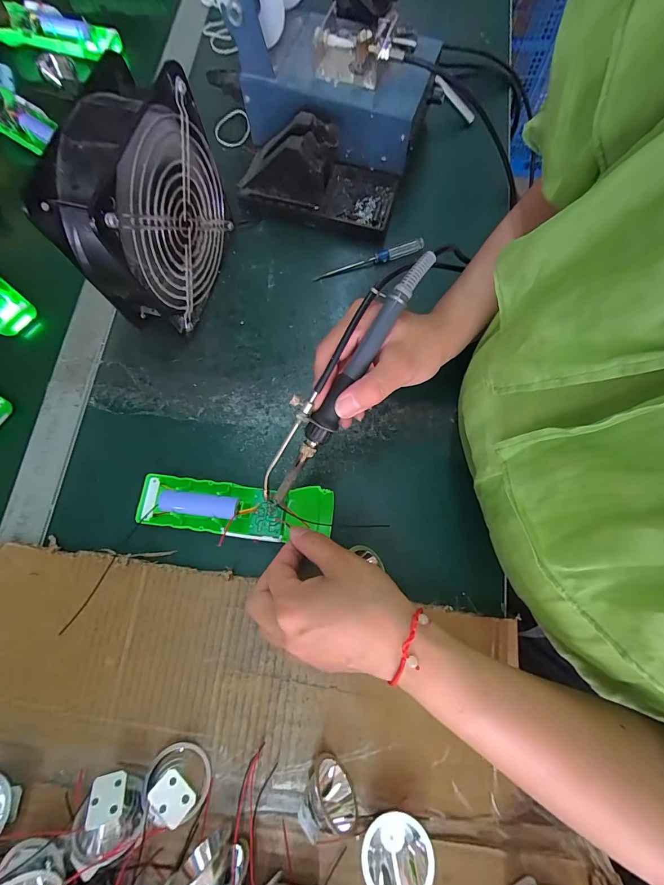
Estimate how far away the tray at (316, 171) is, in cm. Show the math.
Edges: (254, 155), (396, 190)
Physical size across the view ≈ 15.1 cm
Size in pixels = √((396 − 254)² + (190 − 155)²) = 146 px
Focal length ≈ 360 px
Depth = focal length × physical size / size in pixels = 360 × 15.1 / 146 = 37.2 cm
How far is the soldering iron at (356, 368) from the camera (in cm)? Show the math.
Edges: (430, 252), (273, 502)
Physical size across the view ≈ 21.3 cm
Size in pixels = √((430 − 273)² + (502 − 252)²) = 295 px
Depth = focal length × physical size / size in pixels = 360 × 21.3 / 295 = 26.0 cm
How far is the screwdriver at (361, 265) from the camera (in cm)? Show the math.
Edges: (313, 279), (424, 244)
Physical size across the view ≈ 12.1 cm
Size in pixels = √((424 − 313)² + (279 − 244)²) = 116 px
Depth = focal length × physical size / size in pixels = 360 × 12.1 / 116 = 37.6 cm
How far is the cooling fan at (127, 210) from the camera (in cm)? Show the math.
Edges: (123, 59), (125, 317)
Physical size across the view ≈ 22.3 cm
Size in pixels = √((125 − 123)² + (317 − 59)²) = 258 px
Depth = focal length × physical size / size in pixels = 360 × 22.3 / 258 = 31.1 cm
